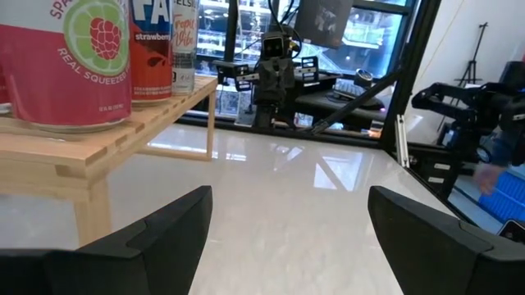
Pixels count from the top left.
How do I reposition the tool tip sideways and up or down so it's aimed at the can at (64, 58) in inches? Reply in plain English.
To center the can at (64, 58) on the tool axis, the gripper moves 5 inches to the left and 2 inches up.
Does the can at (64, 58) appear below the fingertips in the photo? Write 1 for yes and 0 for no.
0.
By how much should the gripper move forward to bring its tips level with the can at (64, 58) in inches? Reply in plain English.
To be level with the can at (64, 58), the gripper must still advance 2 inches.
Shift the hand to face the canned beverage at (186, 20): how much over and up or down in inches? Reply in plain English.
To aim the arm at the canned beverage at (186, 20), jog it 4 inches to the left and 4 inches up.
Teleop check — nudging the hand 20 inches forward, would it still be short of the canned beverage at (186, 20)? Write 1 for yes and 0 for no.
0
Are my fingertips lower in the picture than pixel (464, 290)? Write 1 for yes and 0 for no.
0.
